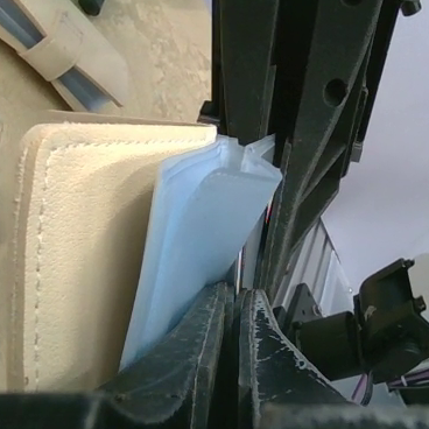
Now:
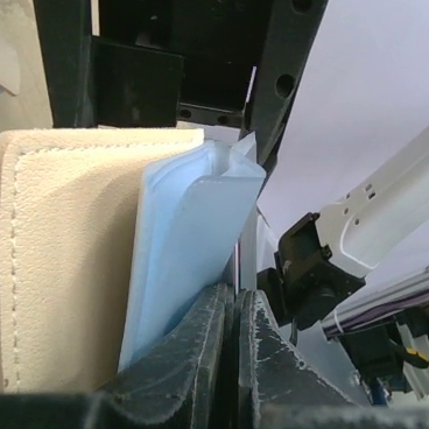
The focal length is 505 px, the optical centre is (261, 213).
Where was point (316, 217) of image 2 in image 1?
[409, 264]
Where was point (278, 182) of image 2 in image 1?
[356, 219]
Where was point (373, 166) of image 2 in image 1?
out of view
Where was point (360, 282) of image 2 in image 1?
out of view
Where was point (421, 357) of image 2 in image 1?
out of view
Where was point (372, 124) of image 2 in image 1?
out of view
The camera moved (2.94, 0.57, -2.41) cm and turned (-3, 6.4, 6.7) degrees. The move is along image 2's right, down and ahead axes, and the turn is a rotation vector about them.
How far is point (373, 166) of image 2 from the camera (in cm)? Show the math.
Same point in image 1: out of view, so can't triangulate
Depth by eye ~ 77.0 cm
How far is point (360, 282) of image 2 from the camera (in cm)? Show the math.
Same point in image 1: out of view, so can't triangulate
Depth by eye ~ 48.5 cm
